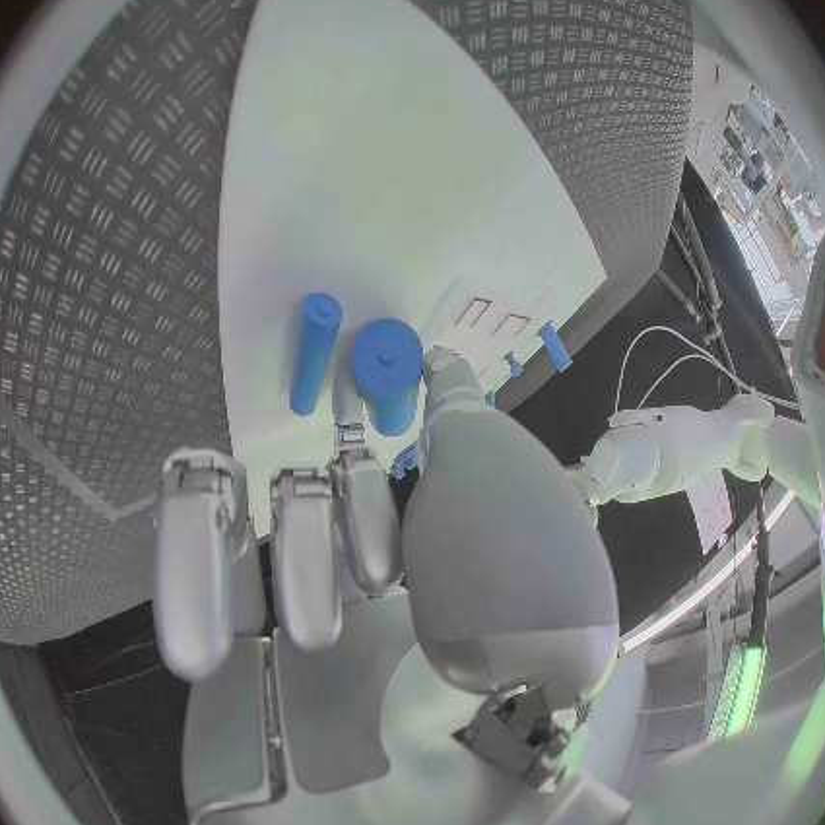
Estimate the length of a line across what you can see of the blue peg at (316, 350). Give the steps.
Real size ≈ 4.8 cm
Edge pixels: (307, 415), (324, 296)
Apparent size = √((324 - 307)² + (415 - 296)²) = 120 px
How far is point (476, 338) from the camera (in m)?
0.165
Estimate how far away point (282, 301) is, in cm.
8.2
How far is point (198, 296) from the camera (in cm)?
6.4
